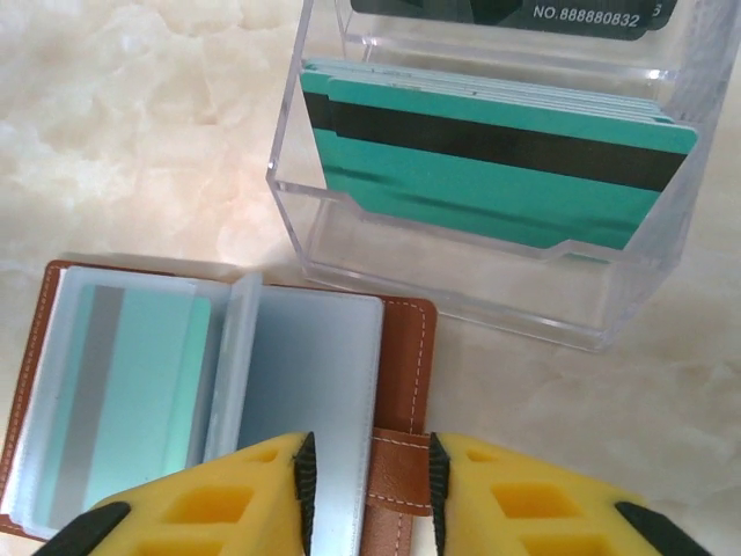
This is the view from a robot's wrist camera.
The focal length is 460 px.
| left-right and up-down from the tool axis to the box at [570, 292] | right 6.4 cm and up 0.6 cm |
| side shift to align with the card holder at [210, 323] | left 5.0 cm |
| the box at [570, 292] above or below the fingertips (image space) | above |
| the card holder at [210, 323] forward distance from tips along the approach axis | 5.4 cm |
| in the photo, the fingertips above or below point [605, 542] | above |
